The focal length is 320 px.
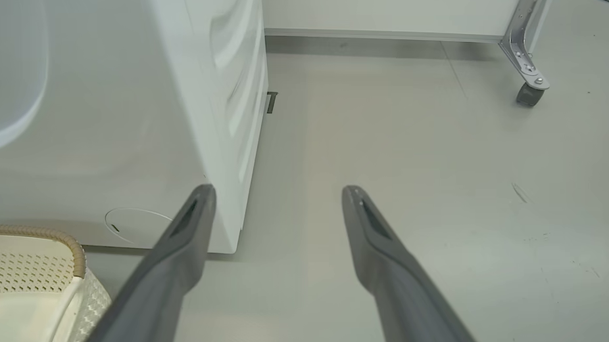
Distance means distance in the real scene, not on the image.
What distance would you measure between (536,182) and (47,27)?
0.687 m

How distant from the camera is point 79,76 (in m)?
0.216

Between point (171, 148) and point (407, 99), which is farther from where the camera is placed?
point (407, 99)

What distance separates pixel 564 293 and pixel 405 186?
244mm

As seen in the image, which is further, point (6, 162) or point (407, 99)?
point (407, 99)

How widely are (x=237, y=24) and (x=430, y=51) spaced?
0.634 metres

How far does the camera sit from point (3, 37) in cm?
20.8

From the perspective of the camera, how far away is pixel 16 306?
0.389m

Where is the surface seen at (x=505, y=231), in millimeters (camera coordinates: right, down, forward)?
(295, 89, 510)

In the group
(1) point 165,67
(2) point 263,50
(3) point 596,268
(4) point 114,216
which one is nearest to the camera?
(1) point 165,67

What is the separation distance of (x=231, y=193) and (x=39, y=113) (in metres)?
0.216

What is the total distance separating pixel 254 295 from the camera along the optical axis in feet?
1.393

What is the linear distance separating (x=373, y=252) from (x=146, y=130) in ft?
0.780

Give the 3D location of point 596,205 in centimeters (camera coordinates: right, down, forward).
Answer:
(45.9, 5.4, 54.6)

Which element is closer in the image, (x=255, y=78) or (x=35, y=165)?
(x=35, y=165)

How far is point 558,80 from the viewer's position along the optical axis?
0.784 m

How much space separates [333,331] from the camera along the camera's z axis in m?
0.401

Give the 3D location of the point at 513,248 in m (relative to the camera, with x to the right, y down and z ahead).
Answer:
(0.295, 0.110, 0.491)

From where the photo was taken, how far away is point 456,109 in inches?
27.77

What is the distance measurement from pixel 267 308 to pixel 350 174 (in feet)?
0.876

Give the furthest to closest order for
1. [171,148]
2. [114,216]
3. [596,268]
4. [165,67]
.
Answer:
[596,268], [114,216], [171,148], [165,67]

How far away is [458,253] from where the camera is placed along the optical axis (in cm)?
48.2

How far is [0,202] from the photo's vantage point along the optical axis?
0.349m
